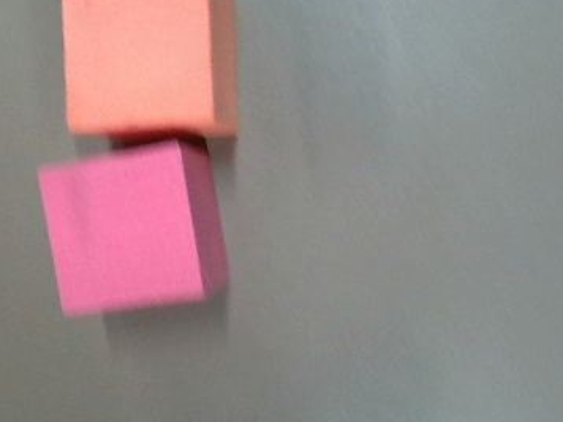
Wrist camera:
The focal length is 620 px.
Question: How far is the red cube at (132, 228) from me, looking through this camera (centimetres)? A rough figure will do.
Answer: ~24 cm.

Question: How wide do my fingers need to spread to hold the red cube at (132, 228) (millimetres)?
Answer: ~72 mm.

